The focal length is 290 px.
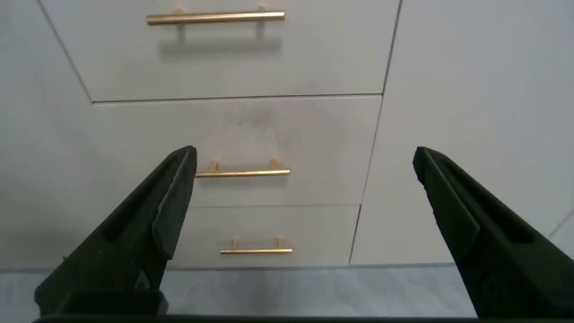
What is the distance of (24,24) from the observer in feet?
1.04

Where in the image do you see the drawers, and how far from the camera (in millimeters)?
[242,135], 414 millimeters

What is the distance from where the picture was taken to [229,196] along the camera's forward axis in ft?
1.66

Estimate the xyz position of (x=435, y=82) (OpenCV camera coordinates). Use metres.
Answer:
(0.187, -0.100, 0.359)

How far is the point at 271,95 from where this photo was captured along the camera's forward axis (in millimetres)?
373

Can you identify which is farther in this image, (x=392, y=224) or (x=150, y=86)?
(x=392, y=224)

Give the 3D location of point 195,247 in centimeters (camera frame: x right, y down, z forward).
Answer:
(-19.1, 18.2, 62.4)

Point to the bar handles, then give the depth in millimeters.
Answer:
(215, 16), 287 millimeters

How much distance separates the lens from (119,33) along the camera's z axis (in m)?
0.32

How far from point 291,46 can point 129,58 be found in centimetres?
19.0

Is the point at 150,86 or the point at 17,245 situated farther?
the point at 17,245

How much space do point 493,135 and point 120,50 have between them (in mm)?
506

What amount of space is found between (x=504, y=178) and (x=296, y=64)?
406 millimetres

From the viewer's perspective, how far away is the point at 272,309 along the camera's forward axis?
706mm

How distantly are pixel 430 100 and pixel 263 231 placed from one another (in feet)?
1.24

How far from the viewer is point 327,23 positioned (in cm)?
31.3

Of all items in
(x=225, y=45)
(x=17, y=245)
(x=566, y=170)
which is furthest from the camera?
(x=17, y=245)

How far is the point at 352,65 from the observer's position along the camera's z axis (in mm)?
344

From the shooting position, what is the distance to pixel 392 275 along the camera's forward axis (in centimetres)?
74.5
